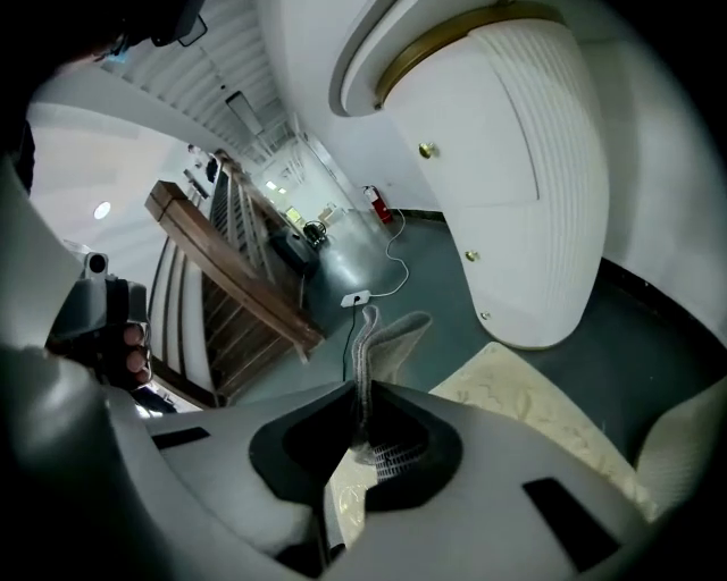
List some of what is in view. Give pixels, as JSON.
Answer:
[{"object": "grey cloth", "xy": [385, 339]}]

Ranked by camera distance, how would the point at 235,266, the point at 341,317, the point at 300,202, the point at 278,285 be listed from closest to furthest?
the point at 235,266 → the point at 341,317 → the point at 278,285 → the point at 300,202

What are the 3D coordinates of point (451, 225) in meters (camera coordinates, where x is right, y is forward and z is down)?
(0.186, 0.330, -0.145)

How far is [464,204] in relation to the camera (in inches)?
9.97

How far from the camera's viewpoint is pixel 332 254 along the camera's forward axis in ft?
7.07

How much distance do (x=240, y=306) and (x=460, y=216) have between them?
1775mm

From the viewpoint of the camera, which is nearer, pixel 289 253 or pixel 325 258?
pixel 289 253

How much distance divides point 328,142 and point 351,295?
80.63 inches

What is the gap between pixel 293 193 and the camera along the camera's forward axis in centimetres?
334.9

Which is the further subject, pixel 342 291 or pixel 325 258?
pixel 325 258

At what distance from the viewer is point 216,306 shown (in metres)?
1.60

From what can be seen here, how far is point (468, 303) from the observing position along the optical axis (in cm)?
67.2

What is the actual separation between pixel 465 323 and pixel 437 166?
58.6 centimetres

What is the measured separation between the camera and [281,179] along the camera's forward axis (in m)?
3.14

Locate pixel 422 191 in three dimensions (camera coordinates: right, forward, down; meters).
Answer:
(0.441, 1.170, -0.786)

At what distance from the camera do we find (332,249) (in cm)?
234.4

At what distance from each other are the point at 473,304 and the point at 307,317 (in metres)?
0.92

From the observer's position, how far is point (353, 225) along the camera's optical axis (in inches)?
100.22
